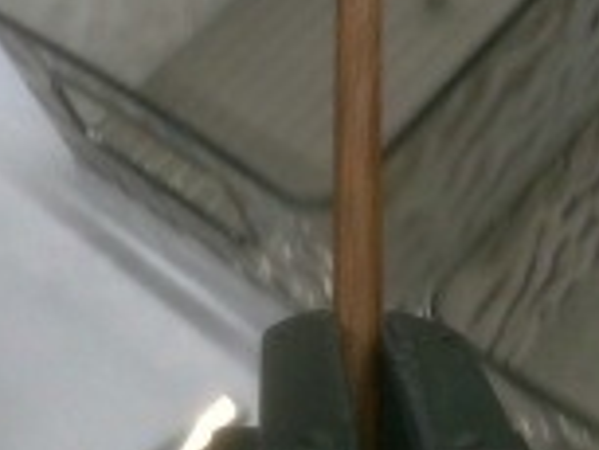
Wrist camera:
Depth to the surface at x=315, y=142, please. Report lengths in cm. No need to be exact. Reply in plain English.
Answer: It's about 30 centimeters away.
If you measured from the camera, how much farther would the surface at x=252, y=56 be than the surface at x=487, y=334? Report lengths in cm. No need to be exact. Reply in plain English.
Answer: 9 centimeters farther.
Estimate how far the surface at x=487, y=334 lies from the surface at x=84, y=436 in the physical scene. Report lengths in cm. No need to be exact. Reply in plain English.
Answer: I get 12 centimeters.
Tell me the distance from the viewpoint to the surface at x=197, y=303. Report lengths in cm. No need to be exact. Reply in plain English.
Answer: Maybe 27 centimeters.
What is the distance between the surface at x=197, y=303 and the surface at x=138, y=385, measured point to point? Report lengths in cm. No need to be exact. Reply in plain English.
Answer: I'd say 3 centimeters.
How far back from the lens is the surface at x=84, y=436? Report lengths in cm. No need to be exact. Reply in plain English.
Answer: Roughly 25 centimeters from the viewpoint.
